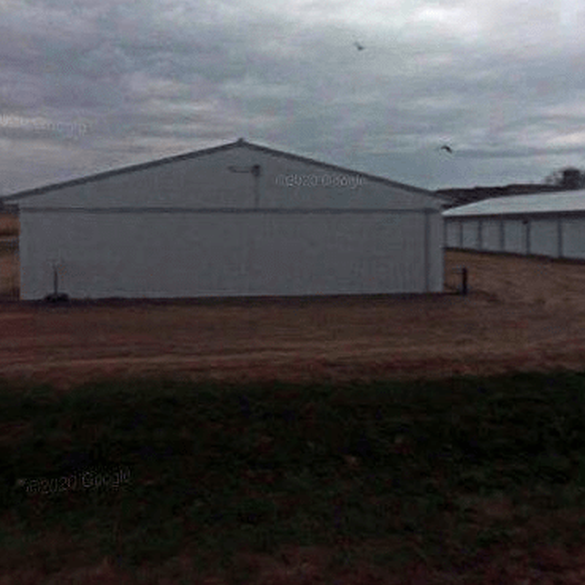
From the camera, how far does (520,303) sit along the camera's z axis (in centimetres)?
1807

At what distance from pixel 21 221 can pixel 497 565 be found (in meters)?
18.0

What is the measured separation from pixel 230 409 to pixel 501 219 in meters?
41.3

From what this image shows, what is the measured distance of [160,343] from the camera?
38.9 feet

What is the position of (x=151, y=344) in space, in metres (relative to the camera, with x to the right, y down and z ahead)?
(-2.67, 0.96, 11.64)

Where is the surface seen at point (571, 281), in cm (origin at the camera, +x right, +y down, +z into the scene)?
(1087, -50, 2427)

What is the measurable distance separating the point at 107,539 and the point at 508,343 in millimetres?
8514

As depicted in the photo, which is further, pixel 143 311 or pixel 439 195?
pixel 439 195

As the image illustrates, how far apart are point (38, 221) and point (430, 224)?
12849 millimetres

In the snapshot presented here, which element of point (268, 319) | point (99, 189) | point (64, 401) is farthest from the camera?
point (99, 189)

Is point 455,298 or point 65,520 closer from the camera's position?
point 65,520

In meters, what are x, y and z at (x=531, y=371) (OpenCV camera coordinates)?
(3.27, 1.05, 8.63)

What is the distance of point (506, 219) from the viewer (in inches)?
1734

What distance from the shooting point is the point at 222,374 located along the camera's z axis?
28.1 feet

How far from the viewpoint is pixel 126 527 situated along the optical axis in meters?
4.91

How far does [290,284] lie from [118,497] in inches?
597

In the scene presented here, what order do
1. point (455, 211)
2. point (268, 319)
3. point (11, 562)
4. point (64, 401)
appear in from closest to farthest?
point (11, 562), point (64, 401), point (268, 319), point (455, 211)

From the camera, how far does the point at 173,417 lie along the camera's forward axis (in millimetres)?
7049

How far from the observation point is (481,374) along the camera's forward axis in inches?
334

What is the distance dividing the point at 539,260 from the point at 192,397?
109 ft

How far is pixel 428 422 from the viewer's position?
23.1ft

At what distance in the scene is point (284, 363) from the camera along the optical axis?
30.1ft

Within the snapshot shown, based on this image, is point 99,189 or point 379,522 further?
point 99,189
